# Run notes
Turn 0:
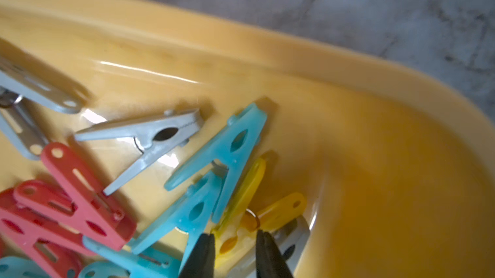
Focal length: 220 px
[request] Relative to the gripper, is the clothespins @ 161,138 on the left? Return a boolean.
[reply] True
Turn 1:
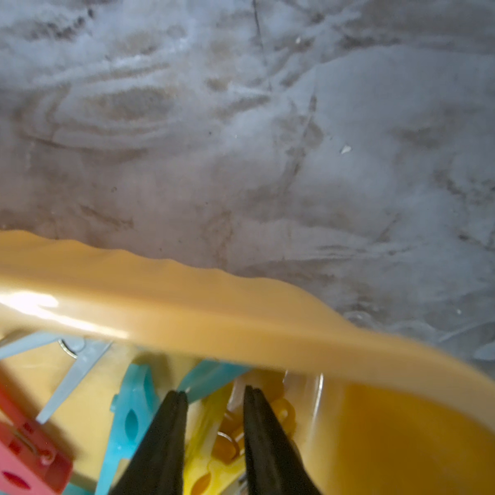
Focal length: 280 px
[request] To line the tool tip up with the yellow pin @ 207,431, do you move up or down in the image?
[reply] Down
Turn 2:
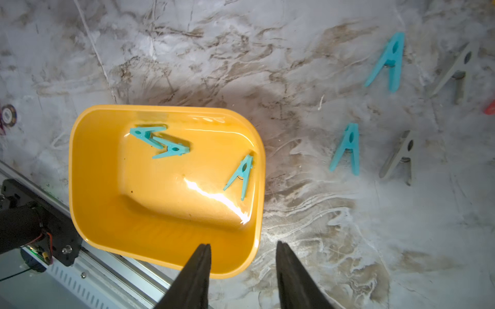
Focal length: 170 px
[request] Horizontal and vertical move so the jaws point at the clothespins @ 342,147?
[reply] Right 11.0 cm, then up 0.5 cm
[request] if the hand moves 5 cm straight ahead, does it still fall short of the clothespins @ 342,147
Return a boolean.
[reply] True
